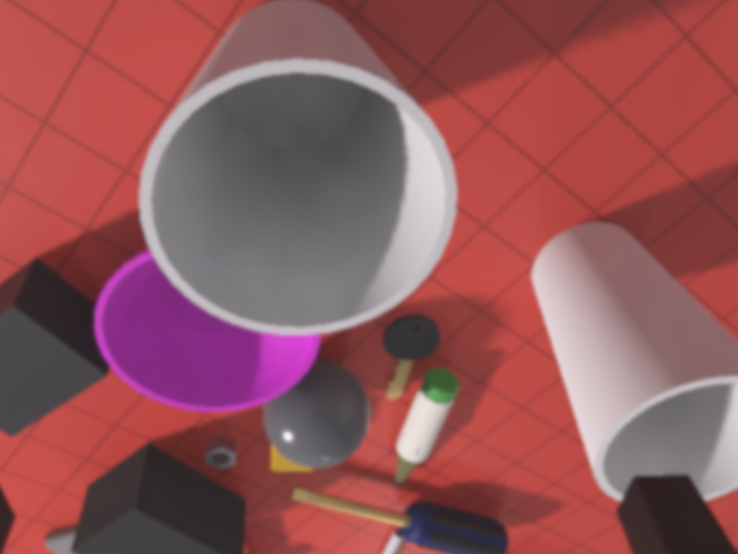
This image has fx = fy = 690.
Prompt: i need the depth for the block at (19,350)
Report lengths in mm. Number only.
Response: 274

Prompt: How far is the ball at (319,416) away from the cup at (296,178), in mm? Number only.
Response: 110

Prompt: what is distance of the bowl at (191,346) to the camera
Report lengths in mm. Number only.
Response: 315

Prompt: What is the distance between the camera and the nut at (220,451), in mm? Number only.
Response: 362

Prompt: Please give distance of the nut at (220,451) from the marker at (424,420). Report lengths in mm. Number only.
Response: 111

Prompt: Distance of the key at (408,346) from camera < 100 mm?
Response: Nope.

